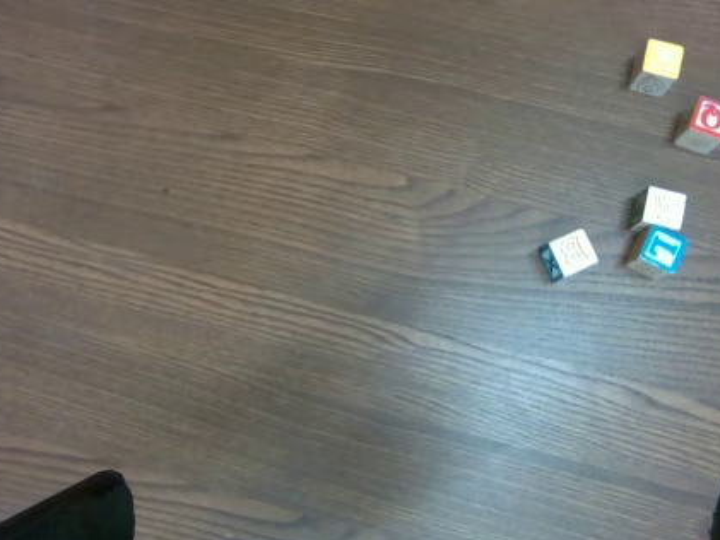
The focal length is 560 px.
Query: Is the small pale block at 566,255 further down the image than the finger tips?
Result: No.
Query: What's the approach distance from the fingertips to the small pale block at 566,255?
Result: 0.332 m.
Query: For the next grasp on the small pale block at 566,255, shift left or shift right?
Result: Right.
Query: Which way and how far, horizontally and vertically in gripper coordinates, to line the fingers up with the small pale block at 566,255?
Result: Right by 0.117 m and down by 0.079 m.
